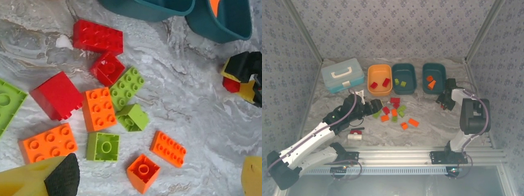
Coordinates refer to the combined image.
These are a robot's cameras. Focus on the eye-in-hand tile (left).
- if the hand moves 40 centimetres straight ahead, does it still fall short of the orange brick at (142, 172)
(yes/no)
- No
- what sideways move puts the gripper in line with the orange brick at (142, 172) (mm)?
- 19 millimetres left
